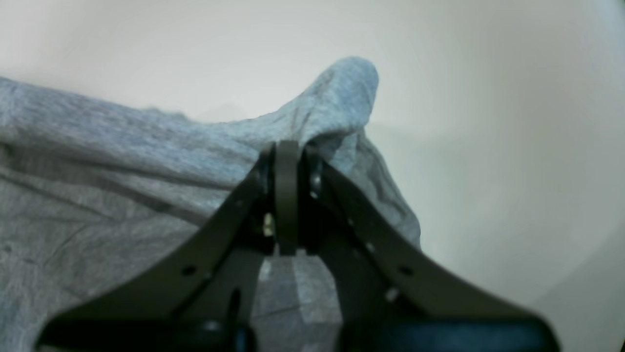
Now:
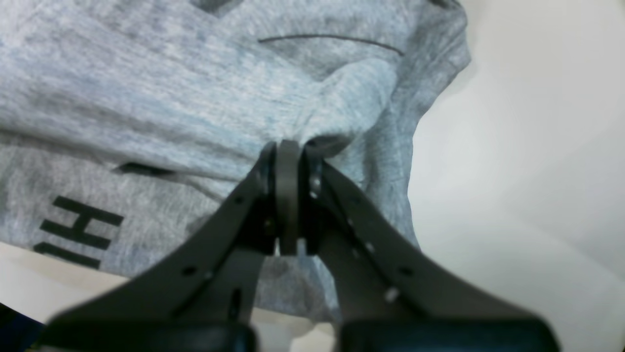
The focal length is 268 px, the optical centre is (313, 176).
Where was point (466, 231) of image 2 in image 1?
out of view
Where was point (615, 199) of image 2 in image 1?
out of view
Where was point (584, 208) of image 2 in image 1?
out of view
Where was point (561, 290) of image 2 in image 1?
out of view
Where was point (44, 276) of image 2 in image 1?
out of view
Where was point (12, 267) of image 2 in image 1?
out of view
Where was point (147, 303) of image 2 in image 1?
on the gripper
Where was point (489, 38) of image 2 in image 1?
[437, 227]
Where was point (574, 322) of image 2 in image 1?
out of view
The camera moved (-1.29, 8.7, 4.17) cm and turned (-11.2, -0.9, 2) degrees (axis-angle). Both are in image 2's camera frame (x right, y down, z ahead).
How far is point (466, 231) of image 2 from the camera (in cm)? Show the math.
Same point in image 1: out of view, so can't triangulate
Estimated depth ≈ 18.3 cm
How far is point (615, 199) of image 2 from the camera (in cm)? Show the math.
Same point in image 1: out of view, so can't triangulate
Estimated depth ≈ 20.4 cm
